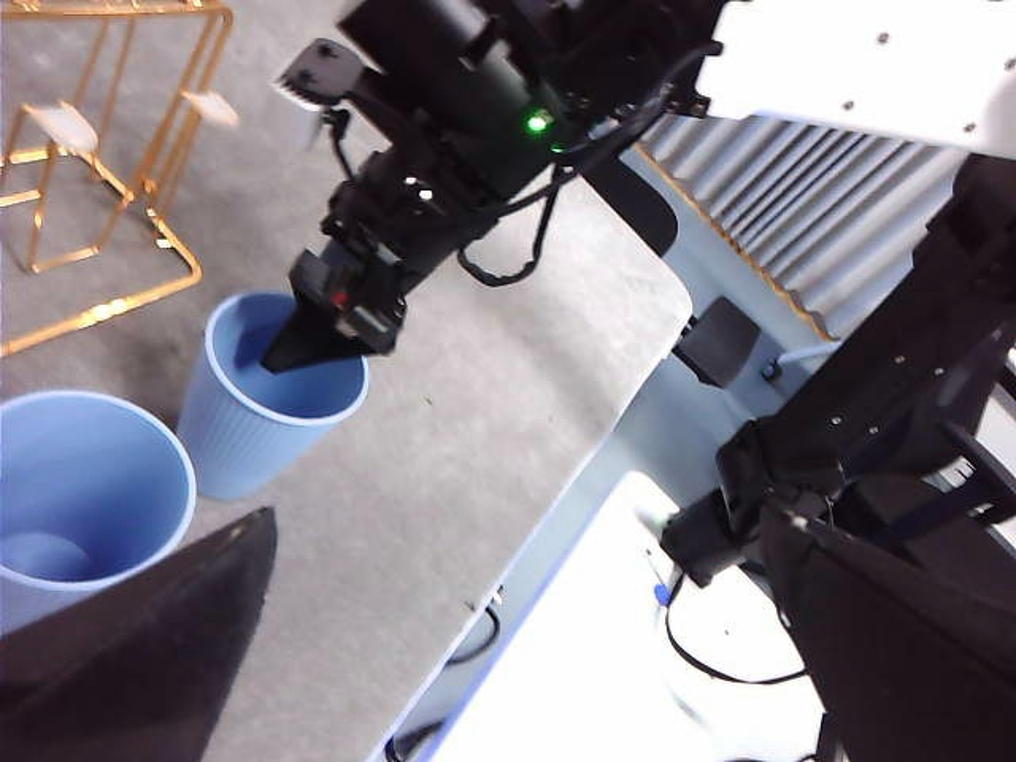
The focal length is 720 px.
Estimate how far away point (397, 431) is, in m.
0.523
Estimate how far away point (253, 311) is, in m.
0.383
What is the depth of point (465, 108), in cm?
30.8
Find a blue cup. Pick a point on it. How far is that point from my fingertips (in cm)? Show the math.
Where the fingertips would meet: pixel (519, 527), depth ≈ 13.3 cm
Blue cup: pixel (251, 419), depth ≈ 34.7 cm
Ahead = object depth - fingertip depth = 34.7 - 13.3 = 21.4 cm
Right of the fingertips ≈ -12.9 cm
Down from the fingertips ≈ -0.9 cm
Straight-line distance = sqrt(ahead^2 + right^2 + down^2) = sqrt(21.4^2 + (-12.9)^2 + (-0.9)^2) = 25.0 cm
